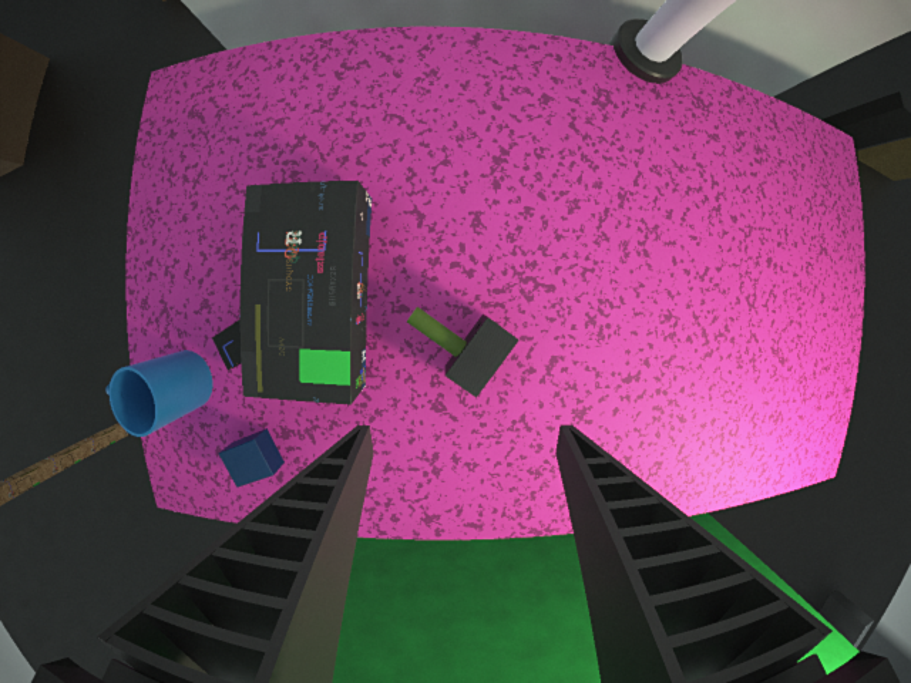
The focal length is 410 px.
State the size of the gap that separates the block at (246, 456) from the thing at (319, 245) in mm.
58
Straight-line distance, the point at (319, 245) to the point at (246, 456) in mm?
237
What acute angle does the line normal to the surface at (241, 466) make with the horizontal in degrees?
90
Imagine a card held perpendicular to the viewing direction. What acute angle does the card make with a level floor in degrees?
8
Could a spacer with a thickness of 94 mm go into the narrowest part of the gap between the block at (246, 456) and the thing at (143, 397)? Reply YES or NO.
NO.
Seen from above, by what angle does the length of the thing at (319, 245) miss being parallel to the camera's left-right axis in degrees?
87
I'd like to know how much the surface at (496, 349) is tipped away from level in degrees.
0
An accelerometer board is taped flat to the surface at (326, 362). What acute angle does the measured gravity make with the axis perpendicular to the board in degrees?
0
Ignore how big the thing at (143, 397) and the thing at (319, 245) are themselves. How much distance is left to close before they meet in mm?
80
